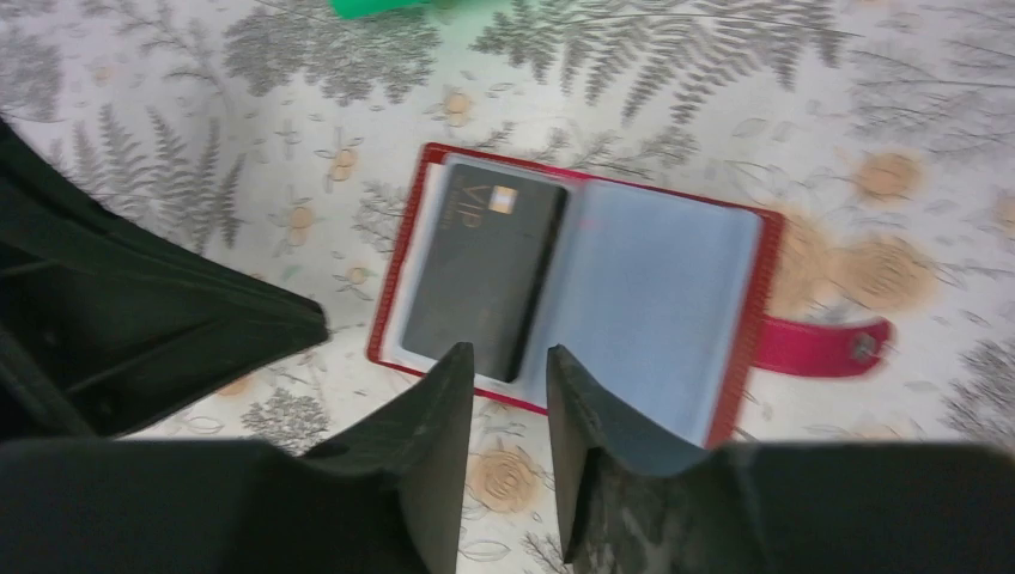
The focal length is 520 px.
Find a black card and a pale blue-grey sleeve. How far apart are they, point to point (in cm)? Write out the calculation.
Black card: at (485, 269), depth ≈ 22.2 cm
Pale blue-grey sleeve: at (654, 311), depth ≈ 20.5 cm
Difference in the image plane ≈ 7.0 cm
Depth difference = 22.2 - 20.5 = 1.7 cm
Distance = √(difference in the image plane² + depth difference²) = √(7.0² + 1.7²) = 7.2 cm
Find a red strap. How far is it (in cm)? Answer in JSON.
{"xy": [826, 348], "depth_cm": 20.1}
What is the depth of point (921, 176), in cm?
20.0
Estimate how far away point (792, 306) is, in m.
0.205
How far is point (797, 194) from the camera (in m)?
0.208
